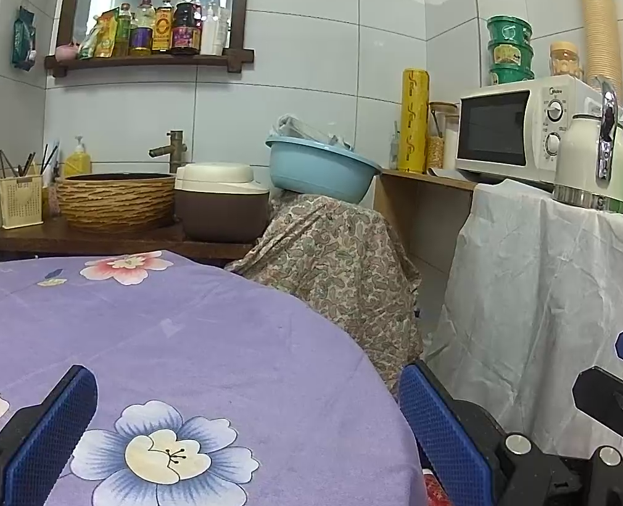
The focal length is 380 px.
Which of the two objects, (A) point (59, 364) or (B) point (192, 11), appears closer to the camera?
(A) point (59, 364)

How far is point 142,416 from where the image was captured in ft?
0.903

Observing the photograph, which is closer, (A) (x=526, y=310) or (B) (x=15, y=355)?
(B) (x=15, y=355)

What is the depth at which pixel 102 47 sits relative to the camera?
3.312 feet

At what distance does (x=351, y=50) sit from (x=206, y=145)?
65.7 cm

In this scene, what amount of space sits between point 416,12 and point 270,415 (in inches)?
62.12

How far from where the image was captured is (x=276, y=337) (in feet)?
1.445

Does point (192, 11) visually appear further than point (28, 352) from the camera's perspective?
Yes

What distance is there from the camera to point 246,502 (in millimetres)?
211

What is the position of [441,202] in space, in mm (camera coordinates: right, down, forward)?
(472, -181, 1304)

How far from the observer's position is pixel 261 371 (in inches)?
14.72

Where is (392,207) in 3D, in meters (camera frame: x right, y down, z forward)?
(0.318, -0.177, 1.448)

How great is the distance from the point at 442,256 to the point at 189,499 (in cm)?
122.9

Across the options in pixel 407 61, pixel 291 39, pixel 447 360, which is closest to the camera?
pixel 447 360

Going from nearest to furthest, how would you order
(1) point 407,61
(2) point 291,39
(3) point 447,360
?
(3) point 447,360 → (2) point 291,39 → (1) point 407,61

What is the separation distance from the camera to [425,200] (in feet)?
4.622

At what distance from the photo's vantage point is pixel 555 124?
66.3cm

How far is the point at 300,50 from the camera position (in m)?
1.250

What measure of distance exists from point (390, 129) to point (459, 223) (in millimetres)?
465

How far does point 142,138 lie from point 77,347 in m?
1.047

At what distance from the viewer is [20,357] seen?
30.2 cm

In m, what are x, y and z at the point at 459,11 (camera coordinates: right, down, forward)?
(0.566, -0.848, 1.083)

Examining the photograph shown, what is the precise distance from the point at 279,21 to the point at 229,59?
0.260 meters
